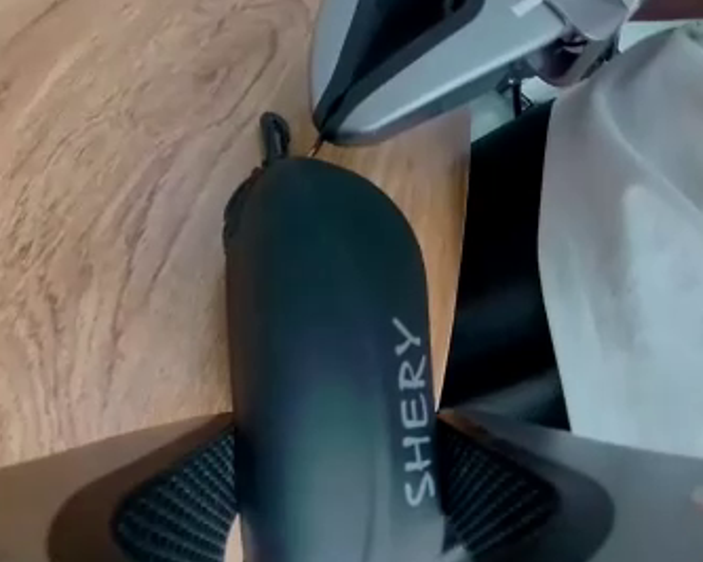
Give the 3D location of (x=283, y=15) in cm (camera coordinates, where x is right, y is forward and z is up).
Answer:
(-4.5, 17.8, 18.6)

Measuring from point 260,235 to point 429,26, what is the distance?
12.8 cm

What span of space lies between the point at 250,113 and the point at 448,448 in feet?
0.554

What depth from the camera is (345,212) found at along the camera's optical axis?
0.088 metres

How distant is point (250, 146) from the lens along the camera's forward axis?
144 millimetres

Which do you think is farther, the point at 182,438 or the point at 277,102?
the point at 277,102

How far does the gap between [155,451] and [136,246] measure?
84 millimetres

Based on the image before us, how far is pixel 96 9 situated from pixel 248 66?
0.102 meters

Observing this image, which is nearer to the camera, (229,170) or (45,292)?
(45,292)

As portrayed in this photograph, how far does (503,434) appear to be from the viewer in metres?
0.072

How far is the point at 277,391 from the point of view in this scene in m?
0.074

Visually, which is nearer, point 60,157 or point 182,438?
point 182,438

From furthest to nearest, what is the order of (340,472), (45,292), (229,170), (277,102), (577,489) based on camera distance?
(277,102) → (229,170) → (45,292) → (340,472) → (577,489)

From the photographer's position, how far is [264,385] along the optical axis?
0.248 feet

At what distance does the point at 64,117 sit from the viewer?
0.101 metres

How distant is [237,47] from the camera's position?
15.4 cm

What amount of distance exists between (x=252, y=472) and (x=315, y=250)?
0.195 ft

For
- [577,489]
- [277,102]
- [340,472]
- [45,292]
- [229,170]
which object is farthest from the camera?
[277,102]

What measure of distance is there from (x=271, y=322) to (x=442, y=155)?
0.623ft

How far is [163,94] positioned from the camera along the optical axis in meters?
0.127

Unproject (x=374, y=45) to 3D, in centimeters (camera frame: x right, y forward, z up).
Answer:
(1.1, 11.0, 9.4)

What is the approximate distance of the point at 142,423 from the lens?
0.099 meters

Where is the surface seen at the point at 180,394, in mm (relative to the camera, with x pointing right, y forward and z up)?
(-63, 107, -43)
